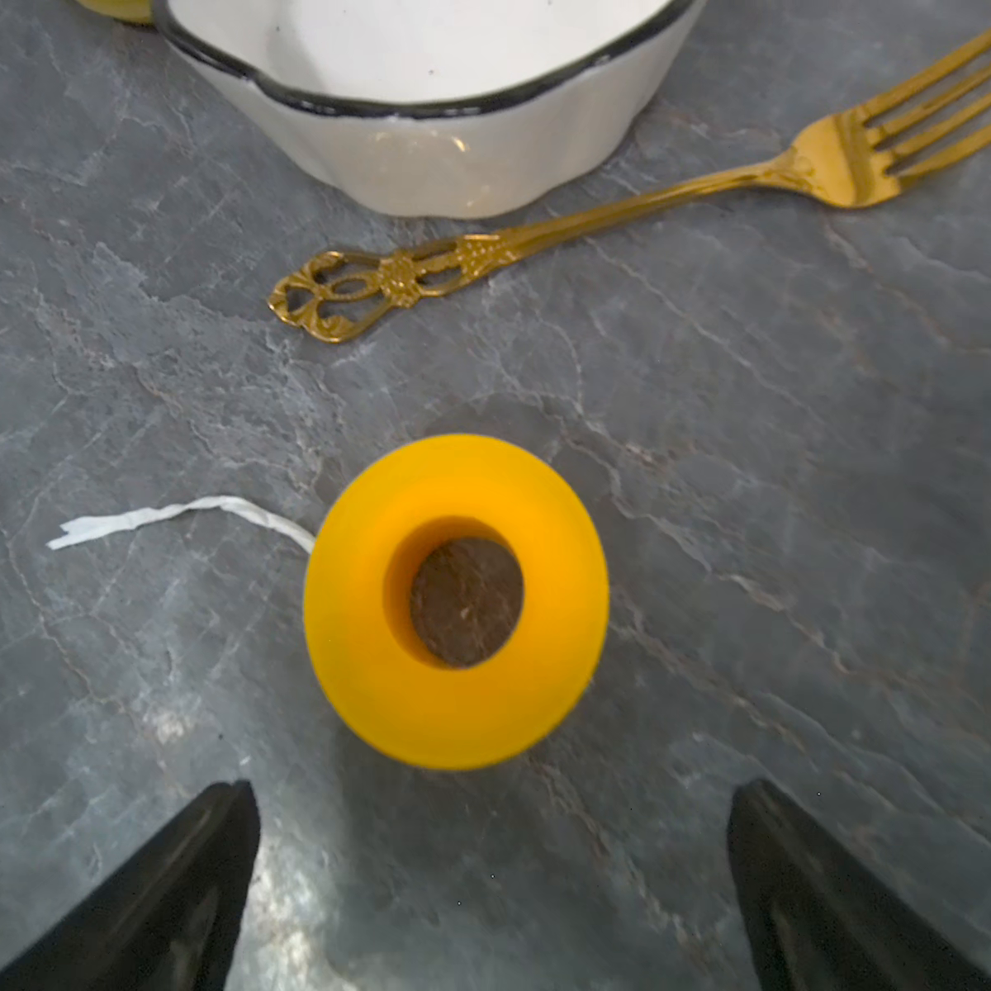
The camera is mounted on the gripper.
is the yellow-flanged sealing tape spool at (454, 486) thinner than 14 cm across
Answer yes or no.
Yes.
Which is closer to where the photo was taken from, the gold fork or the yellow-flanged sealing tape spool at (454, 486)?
yellow-flanged sealing tape spool
